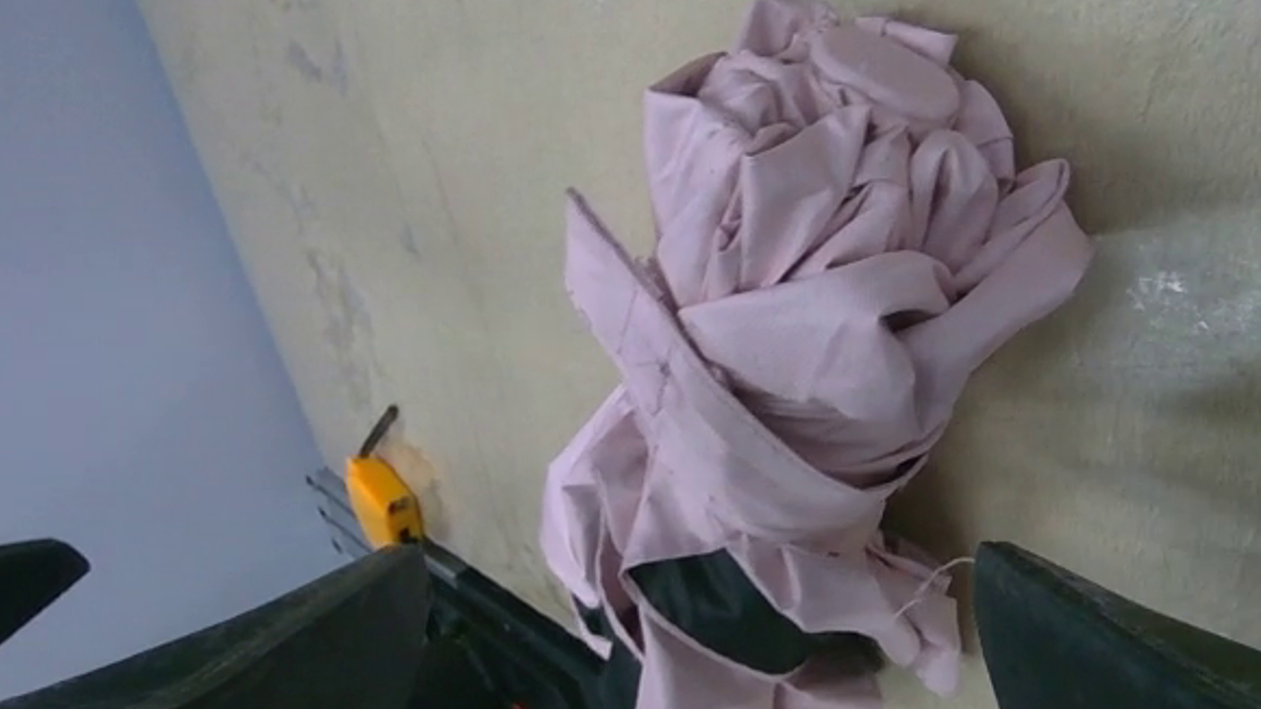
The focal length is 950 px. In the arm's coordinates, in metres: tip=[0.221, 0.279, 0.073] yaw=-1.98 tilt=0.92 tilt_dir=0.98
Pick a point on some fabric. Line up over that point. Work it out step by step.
Fabric: at (862, 251)
Spot straight below the gripper: (758, 517)
Error right in the image ≈ 0.008 m
Error up in the image ≈ 0.049 m
Image right, in the arm's axes = (cos(yaw), sin(yaw)) = (cos(-1.98), sin(-1.98)) = (-0.398, -0.917)
Image up, in the arm's axes = (-sin(yaw), cos(yaw)) = (0.917, -0.398)
Move = error right * image right + error up * image up = 0.008 * (-0.398, -0.917) + 0.049 * (0.917, -0.398) = (0.042, -0.027) m
New position = tip + move = (0.221, 0.279) + (0.042, -0.027) = (0.263, 0.252) m
Distance to move = sqrt(0.042^2 + (-0.027)^2) = 0.050 m
Lined up before moving (within 0.02 m)? 0.050 >= 0.02, so no
